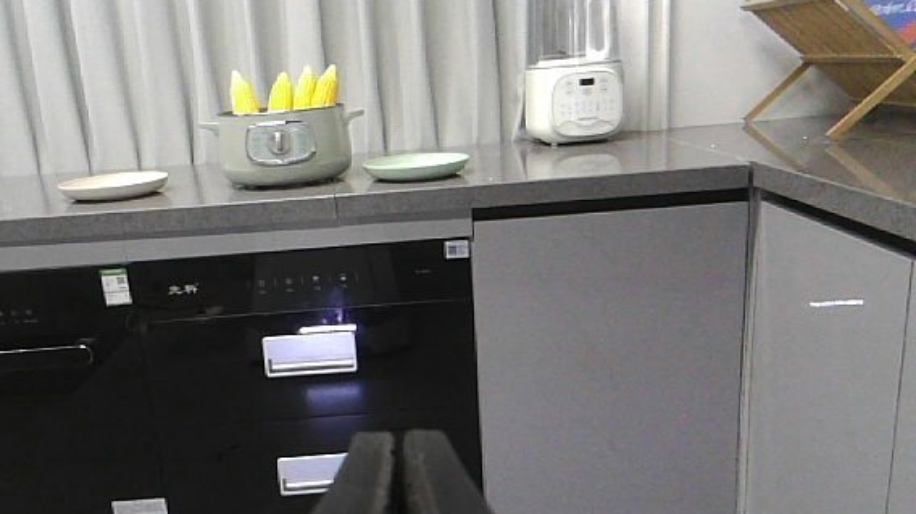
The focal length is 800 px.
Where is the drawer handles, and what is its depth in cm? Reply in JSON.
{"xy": [310, 353], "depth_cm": 141.1}
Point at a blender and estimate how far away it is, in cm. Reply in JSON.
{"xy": [573, 57], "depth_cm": 174.3}
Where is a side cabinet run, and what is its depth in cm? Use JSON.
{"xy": [828, 414], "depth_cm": 114.1}
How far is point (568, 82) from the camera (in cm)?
167.9
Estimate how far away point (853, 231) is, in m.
1.062
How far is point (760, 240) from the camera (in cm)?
131.3
